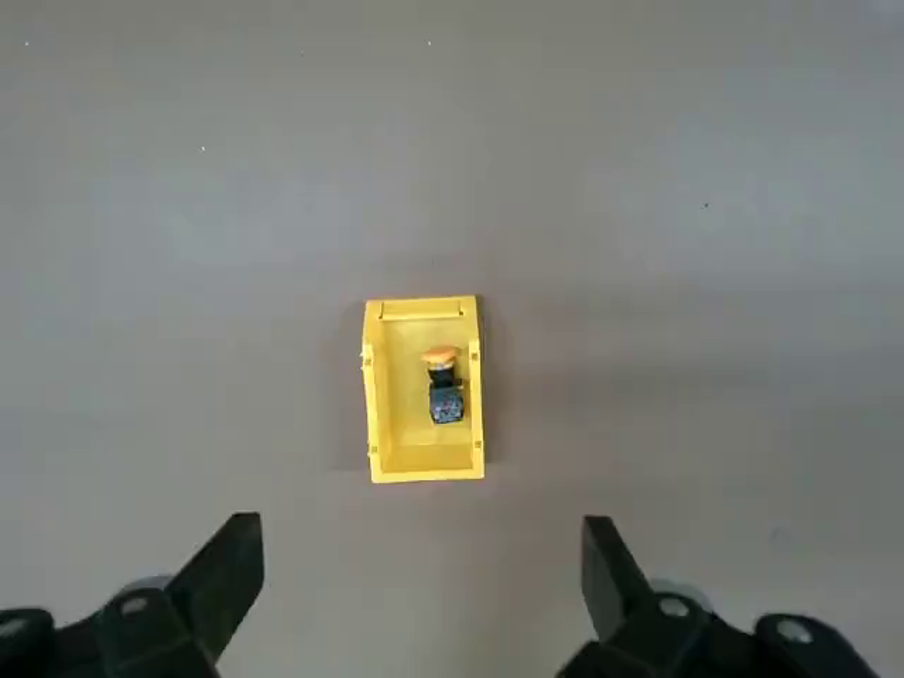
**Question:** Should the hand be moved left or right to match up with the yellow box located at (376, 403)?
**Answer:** Left!

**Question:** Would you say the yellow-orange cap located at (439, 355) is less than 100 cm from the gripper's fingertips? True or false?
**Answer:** true

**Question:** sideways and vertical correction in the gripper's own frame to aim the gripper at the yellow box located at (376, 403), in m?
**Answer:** Shift 0.076 m to the left and 0.055 m down.

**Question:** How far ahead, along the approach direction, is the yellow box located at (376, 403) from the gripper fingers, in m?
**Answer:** Close to 0.386 m.

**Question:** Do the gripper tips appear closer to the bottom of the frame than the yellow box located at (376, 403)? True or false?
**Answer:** True.

